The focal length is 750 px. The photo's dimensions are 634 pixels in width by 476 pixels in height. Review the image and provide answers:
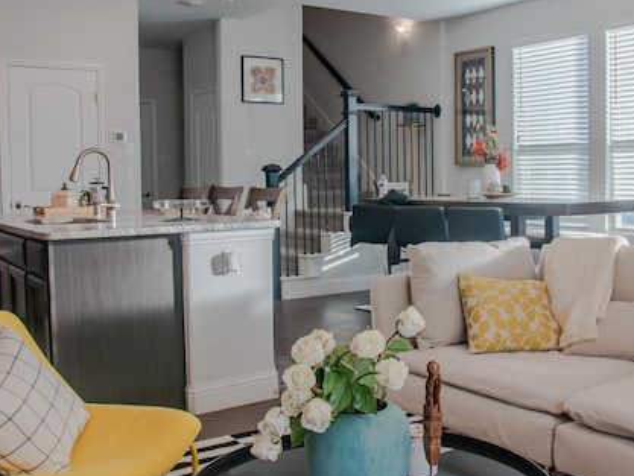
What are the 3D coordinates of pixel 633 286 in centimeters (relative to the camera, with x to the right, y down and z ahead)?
(131, 20, 304)

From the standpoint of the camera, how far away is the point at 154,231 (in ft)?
11.4

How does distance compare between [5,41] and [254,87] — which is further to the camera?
[254,87]

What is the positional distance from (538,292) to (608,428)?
91 centimetres

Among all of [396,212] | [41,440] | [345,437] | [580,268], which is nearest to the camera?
[345,437]

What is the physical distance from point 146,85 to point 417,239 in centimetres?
540

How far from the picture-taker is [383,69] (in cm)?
831

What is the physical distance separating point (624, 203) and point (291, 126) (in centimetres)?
377

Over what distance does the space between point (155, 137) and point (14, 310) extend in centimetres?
545

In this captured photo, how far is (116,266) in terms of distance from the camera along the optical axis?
11.3 feet

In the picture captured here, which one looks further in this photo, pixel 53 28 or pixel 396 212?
pixel 53 28

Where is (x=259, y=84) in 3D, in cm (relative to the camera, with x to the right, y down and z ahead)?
(-59, -157, 771)

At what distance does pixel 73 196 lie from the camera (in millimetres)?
4373

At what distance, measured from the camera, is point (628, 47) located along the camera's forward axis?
19.0ft

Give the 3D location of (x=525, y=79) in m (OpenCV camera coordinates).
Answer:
(1.91, -1.45, 6.73)

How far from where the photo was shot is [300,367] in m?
1.64

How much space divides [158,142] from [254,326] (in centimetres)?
594

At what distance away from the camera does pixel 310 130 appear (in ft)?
29.7

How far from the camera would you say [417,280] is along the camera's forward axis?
3.28 meters

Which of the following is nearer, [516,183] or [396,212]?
[396,212]

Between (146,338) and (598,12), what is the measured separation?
4552mm

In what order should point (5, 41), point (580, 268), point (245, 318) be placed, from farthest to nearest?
1. point (5, 41)
2. point (245, 318)
3. point (580, 268)

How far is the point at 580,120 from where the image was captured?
625 centimetres
